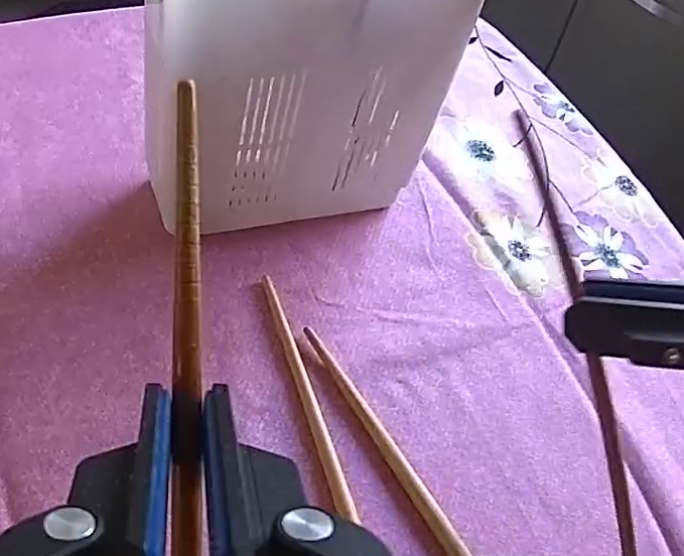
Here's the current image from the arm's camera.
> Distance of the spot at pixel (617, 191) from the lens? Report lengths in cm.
42.2cm.
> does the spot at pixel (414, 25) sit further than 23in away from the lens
No.
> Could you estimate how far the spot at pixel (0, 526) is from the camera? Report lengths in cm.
19.0cm.
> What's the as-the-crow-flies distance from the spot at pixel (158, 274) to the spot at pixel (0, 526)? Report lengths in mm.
136mm.
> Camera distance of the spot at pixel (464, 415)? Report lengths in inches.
10.9in.
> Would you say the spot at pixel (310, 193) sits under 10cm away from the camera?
No.
